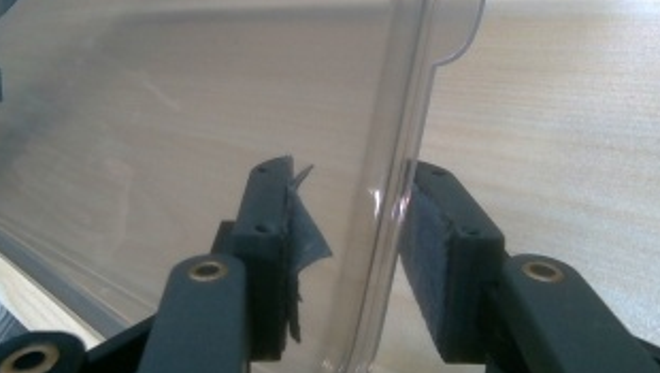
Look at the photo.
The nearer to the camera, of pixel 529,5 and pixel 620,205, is pixel 620,205.
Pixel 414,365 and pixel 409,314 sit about 17 millimeters from each other.
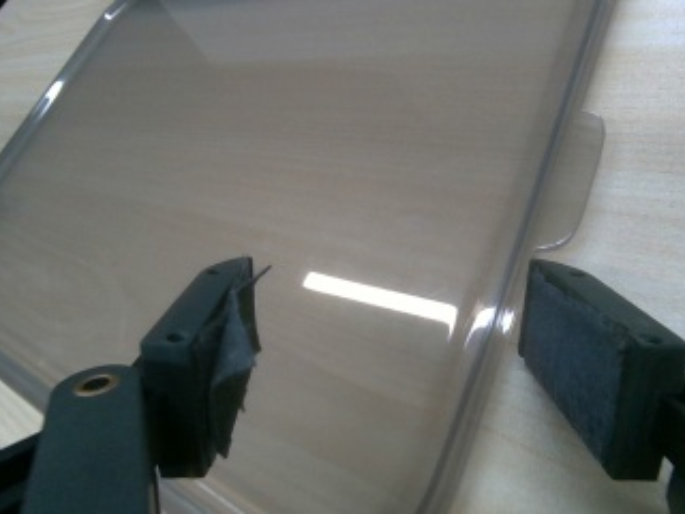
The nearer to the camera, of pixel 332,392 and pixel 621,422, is pixel 621,422.
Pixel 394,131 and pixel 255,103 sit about 74 millimeters from each other.
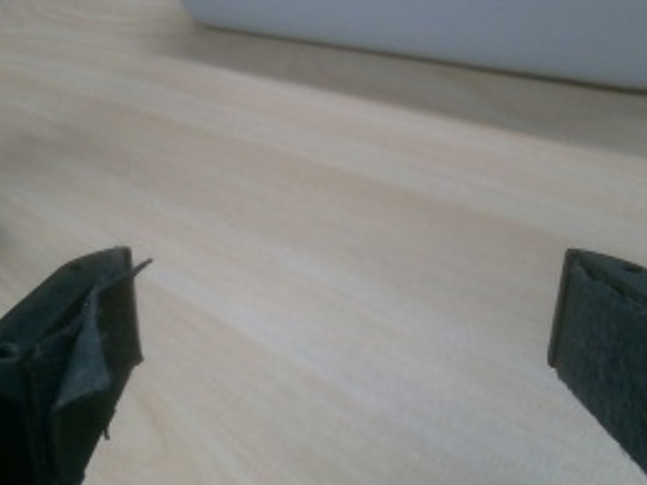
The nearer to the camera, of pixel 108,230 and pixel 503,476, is pixel 503,476.
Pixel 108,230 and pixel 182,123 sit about 71 millimeters from each other.
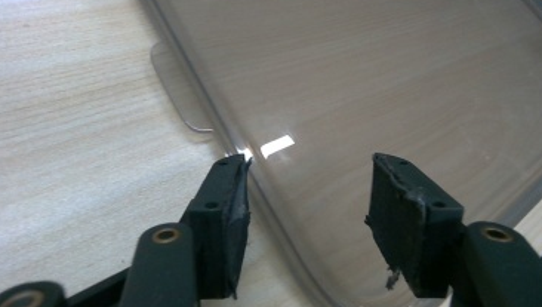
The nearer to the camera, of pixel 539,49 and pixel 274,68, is pixel 274,68.
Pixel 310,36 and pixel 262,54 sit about 33 millimeters from each other.
